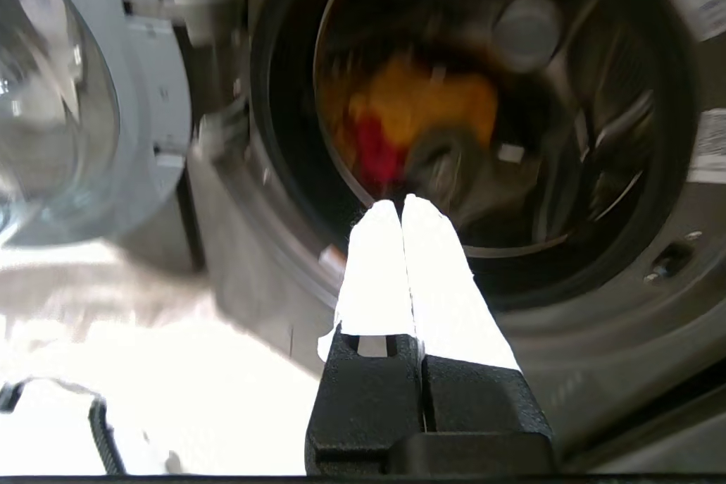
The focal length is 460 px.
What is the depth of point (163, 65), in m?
0.44
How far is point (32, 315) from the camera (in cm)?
88.6
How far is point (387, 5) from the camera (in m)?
0.79
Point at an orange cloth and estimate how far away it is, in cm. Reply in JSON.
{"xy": [418, 102], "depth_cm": 81.5}
